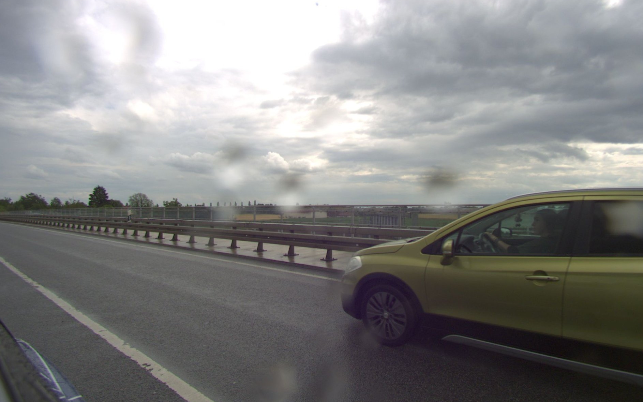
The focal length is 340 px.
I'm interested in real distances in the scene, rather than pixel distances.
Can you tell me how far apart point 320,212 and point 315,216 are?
0.58 m

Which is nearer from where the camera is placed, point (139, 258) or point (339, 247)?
point (339, 247)

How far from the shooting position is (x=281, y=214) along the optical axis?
1407 cm

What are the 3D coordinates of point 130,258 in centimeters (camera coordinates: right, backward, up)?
(-545, -957, -160)

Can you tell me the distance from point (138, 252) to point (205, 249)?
220cm

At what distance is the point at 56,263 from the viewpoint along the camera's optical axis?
356 inches

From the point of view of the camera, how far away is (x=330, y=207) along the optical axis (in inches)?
491

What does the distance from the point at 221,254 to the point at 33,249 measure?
26.2 feet

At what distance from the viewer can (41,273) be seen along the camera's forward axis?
24.9ft

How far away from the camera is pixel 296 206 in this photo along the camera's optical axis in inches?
529

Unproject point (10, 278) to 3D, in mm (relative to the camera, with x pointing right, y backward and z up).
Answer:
(-6559, -7065, -1579)

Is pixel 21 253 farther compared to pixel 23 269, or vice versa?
pixel 21 253

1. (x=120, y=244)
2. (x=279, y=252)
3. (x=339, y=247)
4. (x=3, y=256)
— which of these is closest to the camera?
(x=339, y=247)

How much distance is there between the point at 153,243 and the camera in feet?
41.7

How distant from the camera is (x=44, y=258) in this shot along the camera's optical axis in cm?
996

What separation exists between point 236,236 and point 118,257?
11.3ft

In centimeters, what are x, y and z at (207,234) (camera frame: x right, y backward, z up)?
(-383, -1125, -109)

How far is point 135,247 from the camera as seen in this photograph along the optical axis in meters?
12.0

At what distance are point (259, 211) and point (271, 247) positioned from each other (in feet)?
14.4

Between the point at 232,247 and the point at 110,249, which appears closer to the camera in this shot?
the point at 232,247

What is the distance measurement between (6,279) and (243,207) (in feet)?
30.5

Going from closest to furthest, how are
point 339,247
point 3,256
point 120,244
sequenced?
point 339,247 < point 3,256 < point 120,244

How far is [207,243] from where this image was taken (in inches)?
483
